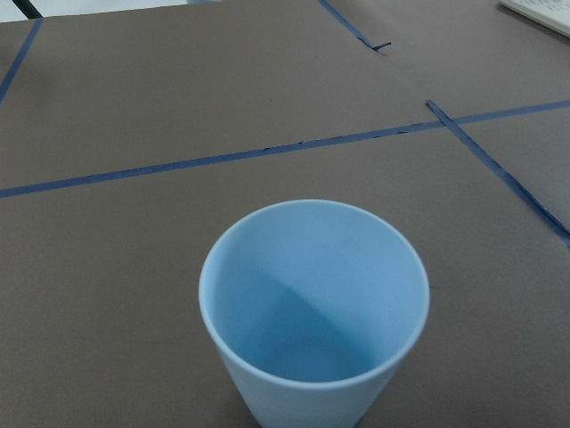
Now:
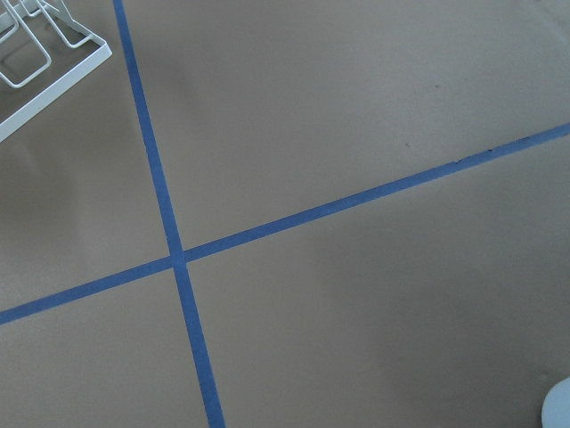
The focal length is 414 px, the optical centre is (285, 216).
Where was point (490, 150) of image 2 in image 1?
[300, 143]
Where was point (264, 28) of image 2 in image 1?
[141, 59]
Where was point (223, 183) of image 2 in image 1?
[34, 149]
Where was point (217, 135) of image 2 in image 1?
[54, 118]
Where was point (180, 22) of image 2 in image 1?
[73, 52]
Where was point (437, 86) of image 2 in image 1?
[272, 100]
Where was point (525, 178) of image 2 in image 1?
[324, 164]
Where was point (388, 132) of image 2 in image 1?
[211, 126]
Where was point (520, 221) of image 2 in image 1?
[306, 194]
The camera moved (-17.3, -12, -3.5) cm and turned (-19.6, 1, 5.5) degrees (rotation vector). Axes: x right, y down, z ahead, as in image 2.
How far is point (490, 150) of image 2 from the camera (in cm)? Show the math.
Match in image 1: (300, 143)
Lens distortion: small
Without the rotation = (300, 143) rotated by (19.6, -1, -5.5) degrees = (279, -20)
Shift in x = 279 − 490 = -211 px
Pixels from centre = 279 − 285 = -6 px
Depth = (focal length × move right − pixels from centre × move ahead) ÷ shift = (414 × (-17.3) − (-6) × (-3.5)) ÷ (-211) = (-7162.2 − 21) ÷ (-211) = -7183.2 ÷ (-211) = 34.0 cm
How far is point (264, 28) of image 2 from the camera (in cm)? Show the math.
Match in image 1: (141, 59)
Lens distortion: small
Without the rotation = (141, 59) rotated by (19.6, -1, -5.5) degrees = (75, -117)
Shift in x = 75 − 264 = -189 px
Pixels from centre = 75 − 285 = -210 px
Depth = (focal length × move right − pixels from centre × move ahead) ÷ shift = (414 × (-17.3) − (-210) × (-3.5)) ÷ (-189) = (-7162.2 − 735) ÷ (-189) = -7897.2 ÷ (-189) = 41.8 cm
